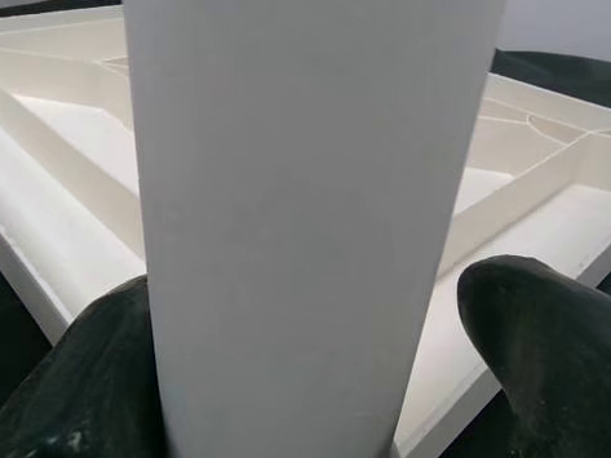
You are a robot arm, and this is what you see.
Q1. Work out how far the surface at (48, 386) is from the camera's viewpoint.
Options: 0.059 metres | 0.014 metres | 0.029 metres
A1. 0.059 metres

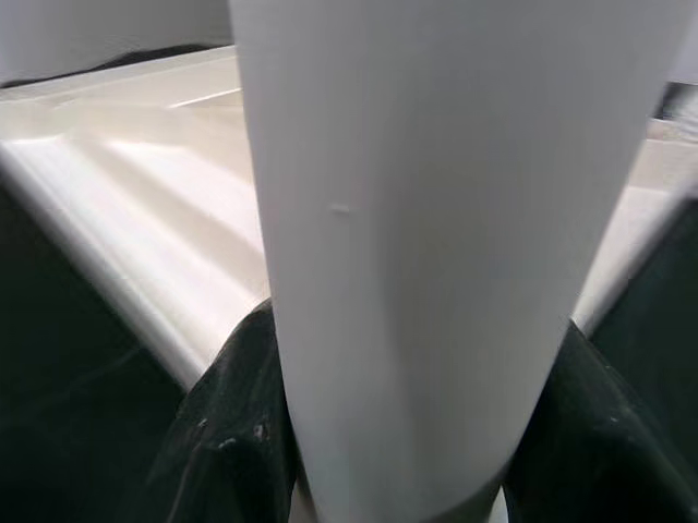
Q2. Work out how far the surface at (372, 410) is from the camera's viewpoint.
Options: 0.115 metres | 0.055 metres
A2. 0.055 metres

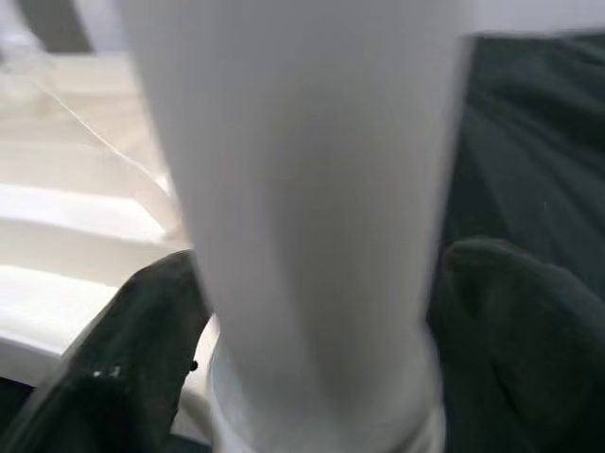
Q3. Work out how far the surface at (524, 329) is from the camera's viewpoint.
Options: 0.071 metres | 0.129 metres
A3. 0.071 metres

